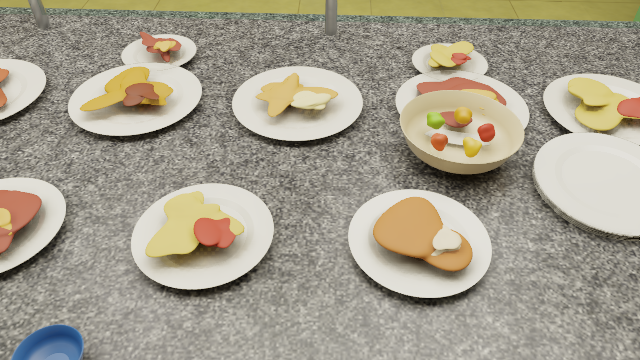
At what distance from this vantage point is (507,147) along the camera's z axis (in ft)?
5.21

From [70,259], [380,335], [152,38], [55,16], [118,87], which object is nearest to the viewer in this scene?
[380,335]

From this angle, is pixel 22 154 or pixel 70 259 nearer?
pixel 70 259

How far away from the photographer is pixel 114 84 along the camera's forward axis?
1.82 m

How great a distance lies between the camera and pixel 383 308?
4.014 ft

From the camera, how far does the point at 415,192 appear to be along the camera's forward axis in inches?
58.02

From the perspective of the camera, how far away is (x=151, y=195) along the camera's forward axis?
4.891ft

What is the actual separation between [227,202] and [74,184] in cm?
45.8

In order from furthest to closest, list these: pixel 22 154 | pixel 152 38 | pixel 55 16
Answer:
pixel 55 16 > pixel 152 38 > pixel 22 154

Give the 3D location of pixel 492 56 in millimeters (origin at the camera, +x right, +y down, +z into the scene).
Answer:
(670, -480, 2067)

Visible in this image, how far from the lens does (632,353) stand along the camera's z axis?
1144 millimetres

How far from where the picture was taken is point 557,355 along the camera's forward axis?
1140mm

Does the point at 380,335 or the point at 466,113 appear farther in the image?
the point at 466,113

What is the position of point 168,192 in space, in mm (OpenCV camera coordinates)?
(-427, 35, 1500)

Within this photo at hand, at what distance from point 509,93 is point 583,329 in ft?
2.99

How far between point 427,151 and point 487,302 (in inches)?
20.91

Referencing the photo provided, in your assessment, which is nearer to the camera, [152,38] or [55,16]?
[152,38]

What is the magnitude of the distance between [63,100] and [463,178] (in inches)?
53.41

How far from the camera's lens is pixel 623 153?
61.82 inches

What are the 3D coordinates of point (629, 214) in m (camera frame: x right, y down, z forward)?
(0.821, 0.092, 1.412)

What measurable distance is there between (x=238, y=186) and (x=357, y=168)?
0.35 m

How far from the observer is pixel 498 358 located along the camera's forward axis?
3.719 feet

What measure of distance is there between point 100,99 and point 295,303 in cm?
99.3
